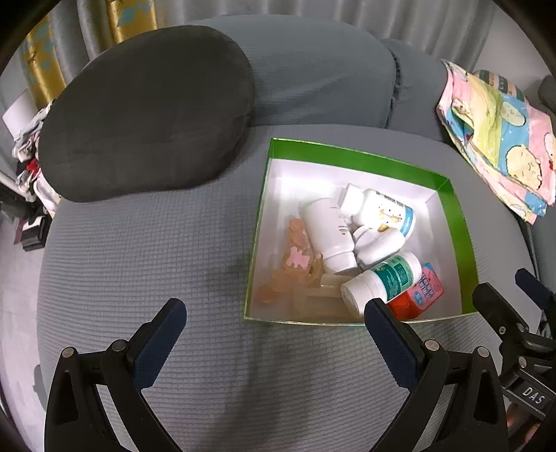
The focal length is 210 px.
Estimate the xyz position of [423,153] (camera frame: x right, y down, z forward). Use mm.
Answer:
(336, -191, 377)

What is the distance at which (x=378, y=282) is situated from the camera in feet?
0.570

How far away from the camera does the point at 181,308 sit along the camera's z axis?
9.9 cm

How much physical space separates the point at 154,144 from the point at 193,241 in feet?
0.452

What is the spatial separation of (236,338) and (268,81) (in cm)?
41.7

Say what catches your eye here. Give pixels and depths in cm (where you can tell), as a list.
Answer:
- folded pastel cartoon blanket (500,138)
- dark grey cushion (146,115): 20.6 cm
- green-rimmed white box (351,156): 23.6 cm

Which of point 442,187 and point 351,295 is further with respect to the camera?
point 442,187

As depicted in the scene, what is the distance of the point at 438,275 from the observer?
246 millimetres

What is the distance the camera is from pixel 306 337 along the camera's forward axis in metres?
0.211

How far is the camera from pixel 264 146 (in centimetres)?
33.0

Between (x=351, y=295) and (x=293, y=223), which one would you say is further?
(x=293, y=223)

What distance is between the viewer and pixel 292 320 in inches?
8.20

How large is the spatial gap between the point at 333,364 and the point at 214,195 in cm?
25.7

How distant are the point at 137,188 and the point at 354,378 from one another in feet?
1.226

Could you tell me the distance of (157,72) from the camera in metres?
0.192

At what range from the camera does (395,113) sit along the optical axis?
0.397 meters

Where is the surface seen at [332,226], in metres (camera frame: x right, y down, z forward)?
(0.059, -0.012, 0.222)

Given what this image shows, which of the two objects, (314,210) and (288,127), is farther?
(288,127)
